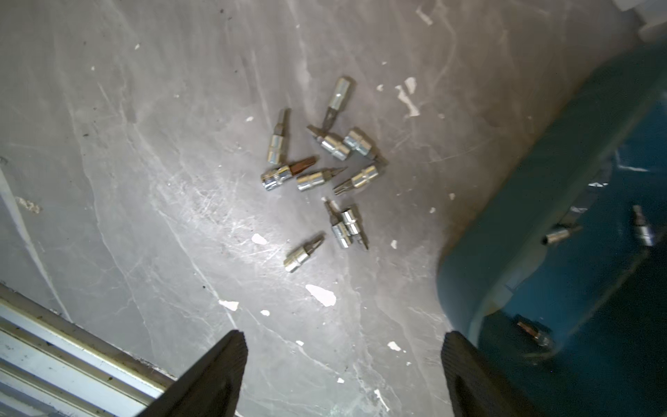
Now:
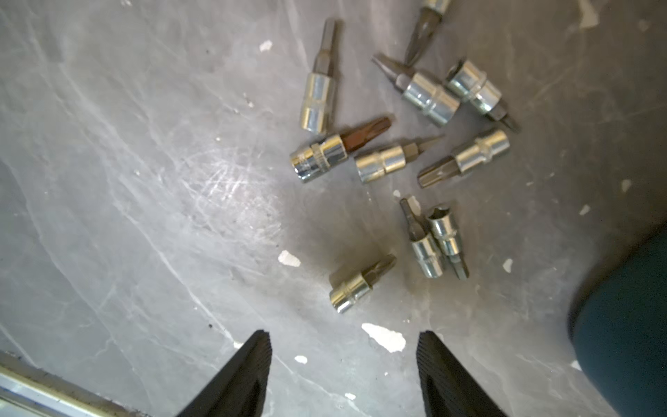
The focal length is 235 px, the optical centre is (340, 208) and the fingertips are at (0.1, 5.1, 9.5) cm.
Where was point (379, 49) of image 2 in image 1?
[310, 122]
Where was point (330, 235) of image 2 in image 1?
[284, 224]
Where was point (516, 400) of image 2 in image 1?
[415, 343]
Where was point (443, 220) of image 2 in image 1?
[347, 213]
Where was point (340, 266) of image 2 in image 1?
[290, 244]
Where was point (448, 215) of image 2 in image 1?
[350, 210]
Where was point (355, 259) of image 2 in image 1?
[299, 238]
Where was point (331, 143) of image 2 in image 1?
[284, 170]
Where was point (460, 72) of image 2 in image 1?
[348, 135]
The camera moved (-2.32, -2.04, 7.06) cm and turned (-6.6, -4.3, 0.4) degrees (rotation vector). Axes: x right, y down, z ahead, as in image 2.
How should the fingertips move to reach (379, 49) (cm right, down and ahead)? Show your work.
In image 1: (310, 122)
Lens distortion: small
With the camera's turn undone = (310, 122) rotated by (6.6, 4.3, -0.4) degrees = (326, 91)
Parallax in x = 326 - 379 = -53 px
Pixels from centre = 326 - 340 = -14 px
Depth = (focal length * move right - pixels from centre * move ahead) / parallax = (235 * (-2.32) - (-14) * 7.06) / (-53) = (-545.2 - (-98.84)) / (-53) = -446.36 / (-53) = 8.4 cm
Right of the camera: about 1.4 cm
Down from the camera: about -5.3 cm
Offset = (right, down, depth) - fingertips = (1.4, -5.3, 8.4) - (0.1, 5.1, 9.5) = (1.3, -10.4, -1.1) cm
Between the fingers? no
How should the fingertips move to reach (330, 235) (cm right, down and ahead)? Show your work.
In image 1: (284, 224)
Lens distortion: small
With the camera's turn undone = (284, 224) rotated by (6.6, 4.3, -0.4) degrees = (302, 197)
Parallax in y = 197 - 235 = -38 px
Pixels from centre = 197 - 208 = -11 px
Depth = (focal length * move down - pixels from centre * move ahead) / parallax = (235 * (-2.04) - (-11) * 7.06) / (-38) = (-479.4 - (-77.66)) / (-38) = -401.74 / (-38) = 10.6 cm
Right of the camera = (x - centre x) * depth / focal length = (330 - 340) * 10.6 / 235 = -0.5 cm
Down from the camera = (y - centre y) * depth / focal length = (235 - 208) * 10.6 / 235 = 1.2 cm
Offset = (right, down, depth) - fingertips = (-0.5, 1.2, 10.6) - (0.1, 5.1, 9.5) = (-0.6, -3.9, 1.1) cm
Between the fingers? no
